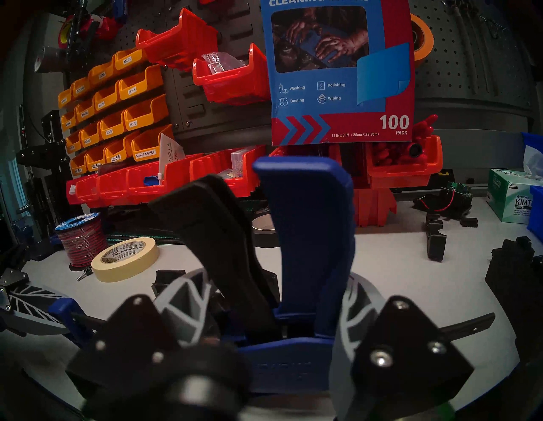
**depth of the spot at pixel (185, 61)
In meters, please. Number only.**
0.370

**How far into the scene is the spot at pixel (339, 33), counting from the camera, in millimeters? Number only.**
205

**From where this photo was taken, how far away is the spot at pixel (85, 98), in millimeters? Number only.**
498

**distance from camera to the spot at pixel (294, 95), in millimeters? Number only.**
245

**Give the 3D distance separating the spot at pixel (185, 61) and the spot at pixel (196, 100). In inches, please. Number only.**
4.5

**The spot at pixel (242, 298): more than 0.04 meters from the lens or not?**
Yes

